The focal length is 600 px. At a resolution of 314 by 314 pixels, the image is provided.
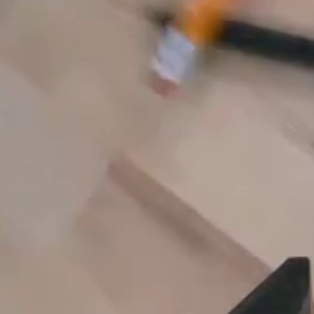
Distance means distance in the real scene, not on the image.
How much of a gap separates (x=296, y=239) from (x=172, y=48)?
7.3cm

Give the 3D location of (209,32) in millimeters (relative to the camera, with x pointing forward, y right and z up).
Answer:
(200, 18, 41)

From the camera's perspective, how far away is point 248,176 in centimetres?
19.9

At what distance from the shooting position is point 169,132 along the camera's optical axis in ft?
0.696

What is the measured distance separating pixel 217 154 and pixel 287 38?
4.5 centimetres

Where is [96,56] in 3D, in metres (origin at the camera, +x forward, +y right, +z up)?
(0.226, -0.019, 0.035)

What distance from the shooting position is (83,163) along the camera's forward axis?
8.87 inches

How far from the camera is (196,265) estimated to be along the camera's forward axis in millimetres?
204

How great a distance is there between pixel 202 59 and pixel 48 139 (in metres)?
0.063

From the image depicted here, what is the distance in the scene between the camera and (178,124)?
211 millimetres

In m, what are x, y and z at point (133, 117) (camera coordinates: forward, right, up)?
(0.218, -0.007, 0.014)

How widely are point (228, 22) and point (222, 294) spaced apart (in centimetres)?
8.9

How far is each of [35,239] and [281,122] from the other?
98 millimetres

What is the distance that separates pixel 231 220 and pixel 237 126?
3.1 centimetres

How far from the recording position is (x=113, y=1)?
0.225 m

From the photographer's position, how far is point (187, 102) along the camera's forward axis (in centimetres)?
21.0

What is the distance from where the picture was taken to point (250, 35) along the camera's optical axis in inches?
7.63

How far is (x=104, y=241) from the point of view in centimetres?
22.0
